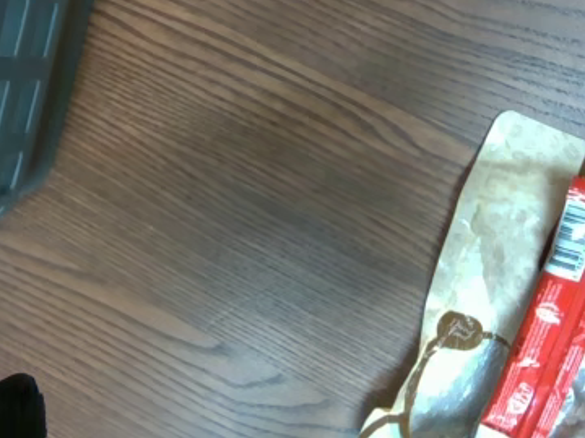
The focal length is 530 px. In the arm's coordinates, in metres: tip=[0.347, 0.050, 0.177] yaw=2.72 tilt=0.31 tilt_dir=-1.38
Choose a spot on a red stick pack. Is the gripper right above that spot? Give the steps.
Red stick pack: at (567, 323)
Spot straight below the gripper: (374, 215)
Error right in the picture ≈ 0.088 m
Error up in the picture ≈ -0.037 m
Picture right, in the arm's axes = (cos(yaw), sin(yaw)) = (cos(2.72), sin(2.72)) = (-0.912, 0.409)
Picture up, in the arm's axes = (-sin(yaw), cos(yaw)) = (-0.409, -0.912)
Move = error right × picture right + error up × picture up = 0.088 × (-0.912, 0.409) + (-0.037) × (-0.409, -0.912) = (-0.065, 0.070) m
New position = tip + move = (0.347, 0.050) + (-0.065, 0.070) = (0.282, 0.120) m
Length of the move = √((-0.065)² + 0.070²) = 0.096 m
Lined up (within 0.02 m)? 0.096 ≥ 0.02, so no
